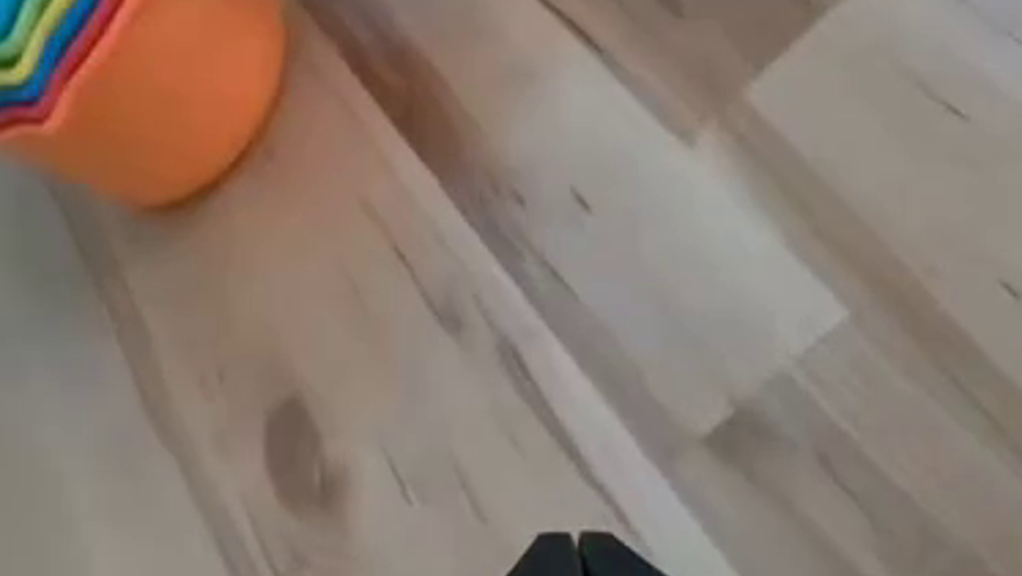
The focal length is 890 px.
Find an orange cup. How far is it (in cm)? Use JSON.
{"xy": [149, 127], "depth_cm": 21.3}
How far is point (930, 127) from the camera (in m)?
0.156
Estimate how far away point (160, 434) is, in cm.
23.0
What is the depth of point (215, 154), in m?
0.229
